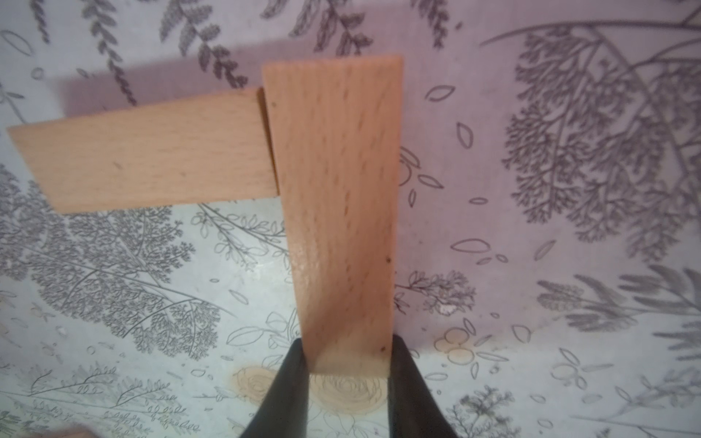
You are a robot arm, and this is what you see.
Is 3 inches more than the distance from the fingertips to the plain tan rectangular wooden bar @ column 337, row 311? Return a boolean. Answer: true
